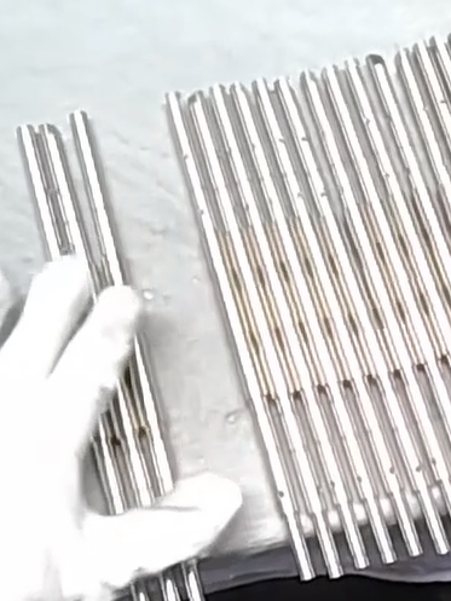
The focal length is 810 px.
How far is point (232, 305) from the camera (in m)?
0.327
